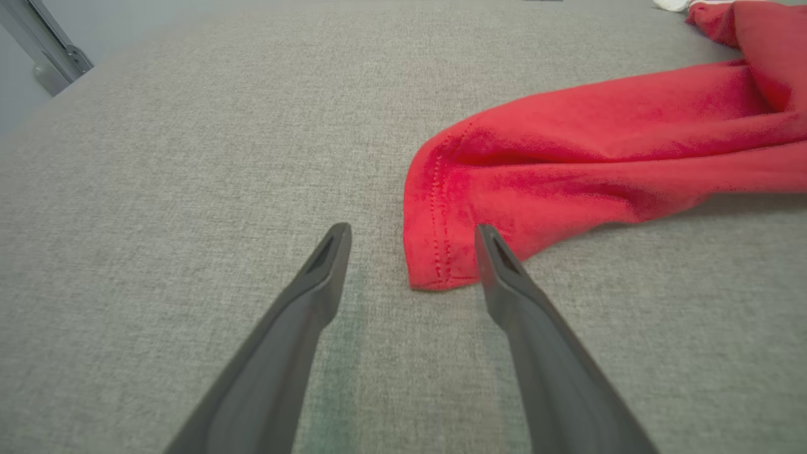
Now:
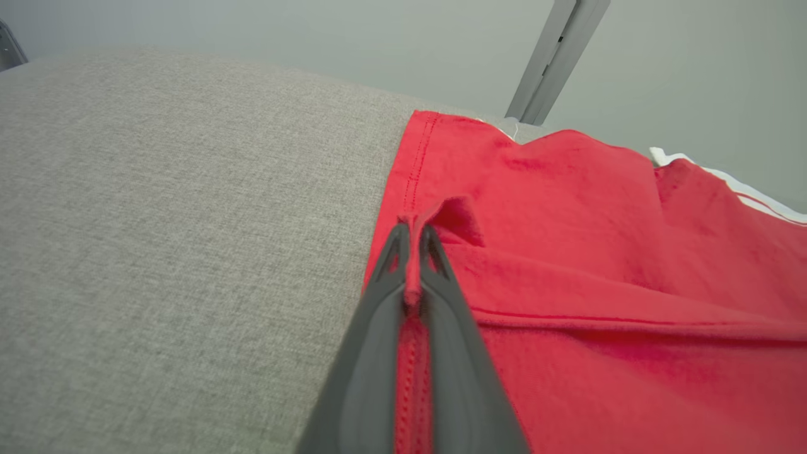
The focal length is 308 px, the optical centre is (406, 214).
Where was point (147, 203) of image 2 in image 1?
[261, 75]
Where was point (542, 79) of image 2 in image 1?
out of view
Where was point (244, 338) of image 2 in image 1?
[344, 115]
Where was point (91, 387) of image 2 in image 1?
[267, 143]
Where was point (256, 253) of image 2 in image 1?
[338, 83]
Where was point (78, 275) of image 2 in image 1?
[237, 108]
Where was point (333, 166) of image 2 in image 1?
[373, 38]
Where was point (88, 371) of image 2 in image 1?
[263, 138]
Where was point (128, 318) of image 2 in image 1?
[275, 118]
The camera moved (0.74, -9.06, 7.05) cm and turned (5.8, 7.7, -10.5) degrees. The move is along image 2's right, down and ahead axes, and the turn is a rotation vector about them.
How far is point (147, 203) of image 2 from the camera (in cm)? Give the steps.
In image 1: (261, 75)
Lens distortion: too large to triangulate
Depth by eye ~ 13.7 cm
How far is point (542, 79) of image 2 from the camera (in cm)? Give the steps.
In image 1: out of view, so can't triangulate
Depth by eye ~ 53.0 cm
